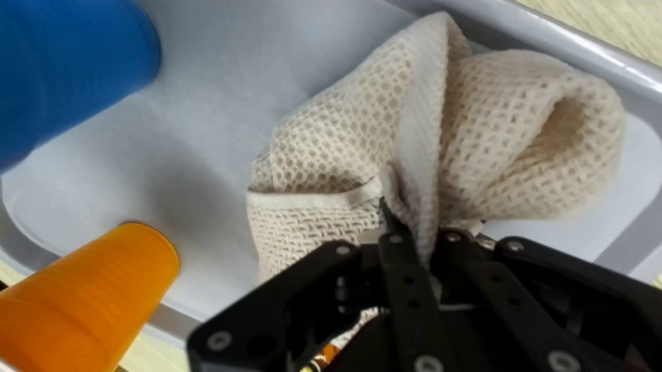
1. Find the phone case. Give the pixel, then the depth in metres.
Not in this picture.
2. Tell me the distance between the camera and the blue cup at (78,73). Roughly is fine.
~0.15 m.
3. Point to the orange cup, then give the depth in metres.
(88,305), 0.20 m
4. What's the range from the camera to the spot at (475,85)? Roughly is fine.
~0.14 m.
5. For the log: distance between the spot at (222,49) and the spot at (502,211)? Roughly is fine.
~0.16 m.
